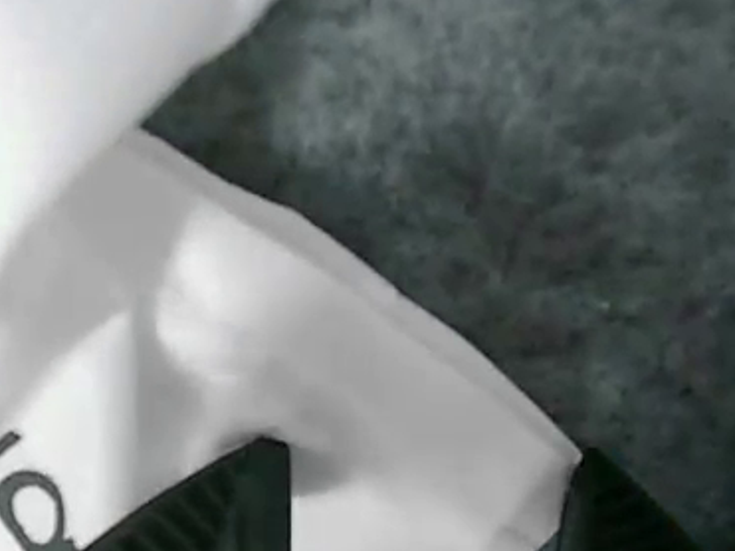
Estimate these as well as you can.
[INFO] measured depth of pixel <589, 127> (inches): 4.2
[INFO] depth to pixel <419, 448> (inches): 4.9
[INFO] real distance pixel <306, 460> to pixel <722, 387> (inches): 2.3
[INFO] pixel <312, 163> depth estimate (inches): 4.3
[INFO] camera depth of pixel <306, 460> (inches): 5.0
